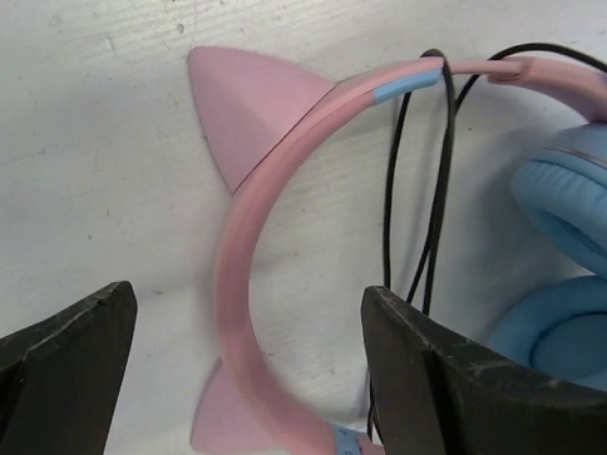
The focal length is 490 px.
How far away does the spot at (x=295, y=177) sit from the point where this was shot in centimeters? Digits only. 19.9
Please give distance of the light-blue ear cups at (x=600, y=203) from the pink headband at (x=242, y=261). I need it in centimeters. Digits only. 12.1
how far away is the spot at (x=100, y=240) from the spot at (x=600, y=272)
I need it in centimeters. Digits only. 19.5
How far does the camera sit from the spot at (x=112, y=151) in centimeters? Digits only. 17.6
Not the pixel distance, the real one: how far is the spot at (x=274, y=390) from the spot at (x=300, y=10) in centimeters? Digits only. 14.8
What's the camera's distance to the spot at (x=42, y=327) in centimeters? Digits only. 10.2
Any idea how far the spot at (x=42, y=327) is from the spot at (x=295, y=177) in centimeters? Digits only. 11.8
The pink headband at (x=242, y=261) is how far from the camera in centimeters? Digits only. 17.4
